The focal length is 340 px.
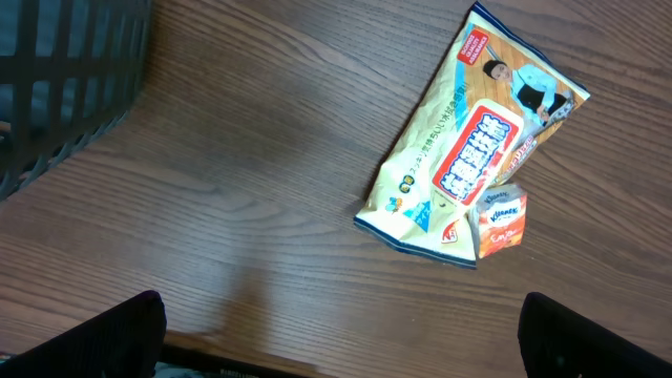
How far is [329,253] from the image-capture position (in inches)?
14.71

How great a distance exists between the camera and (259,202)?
1.133ft

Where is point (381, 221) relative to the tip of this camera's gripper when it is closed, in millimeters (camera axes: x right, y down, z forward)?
(45, -3, 248)

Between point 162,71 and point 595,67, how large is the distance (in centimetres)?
41.5

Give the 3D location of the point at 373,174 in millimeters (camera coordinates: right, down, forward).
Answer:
(36, -15, 349)

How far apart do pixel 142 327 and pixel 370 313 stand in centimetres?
35.1

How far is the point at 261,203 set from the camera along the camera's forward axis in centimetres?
34.6

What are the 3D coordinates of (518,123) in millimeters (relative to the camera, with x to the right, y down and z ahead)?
(174, -64, 328)

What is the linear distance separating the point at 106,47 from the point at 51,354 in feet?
0.689

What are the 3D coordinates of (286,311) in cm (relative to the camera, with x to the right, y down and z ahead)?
(-6.0, 14.0, 39.2)

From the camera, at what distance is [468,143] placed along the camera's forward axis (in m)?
0.328

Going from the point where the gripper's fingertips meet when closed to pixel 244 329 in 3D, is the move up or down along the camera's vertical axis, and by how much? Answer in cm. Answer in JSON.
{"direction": "down", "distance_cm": 12.8}

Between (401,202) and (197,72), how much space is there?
22.4 cm

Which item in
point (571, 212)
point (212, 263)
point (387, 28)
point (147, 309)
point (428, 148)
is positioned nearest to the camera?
point (147, 309)

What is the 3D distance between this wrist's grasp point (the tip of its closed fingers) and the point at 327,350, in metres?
0.362

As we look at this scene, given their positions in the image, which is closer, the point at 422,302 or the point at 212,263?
the point at 212,263

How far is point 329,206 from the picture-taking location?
0.355m

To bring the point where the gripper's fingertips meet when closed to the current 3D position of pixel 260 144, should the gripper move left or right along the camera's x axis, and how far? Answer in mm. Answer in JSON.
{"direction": "left", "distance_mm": 73}

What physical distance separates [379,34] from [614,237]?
14.66 inches

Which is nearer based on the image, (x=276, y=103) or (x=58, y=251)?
(x=276, y=103)

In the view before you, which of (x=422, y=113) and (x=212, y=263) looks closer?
(x=422, y=113)

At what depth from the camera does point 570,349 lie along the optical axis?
0.069 meters

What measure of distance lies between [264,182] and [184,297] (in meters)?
0.162

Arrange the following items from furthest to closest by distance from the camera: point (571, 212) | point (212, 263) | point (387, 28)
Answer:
point (571, 212) > point (212, 263) > point (387, 28)

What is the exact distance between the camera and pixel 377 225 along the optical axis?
1.129 feet

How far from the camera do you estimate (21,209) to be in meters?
0.323

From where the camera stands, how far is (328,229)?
1.194 feet
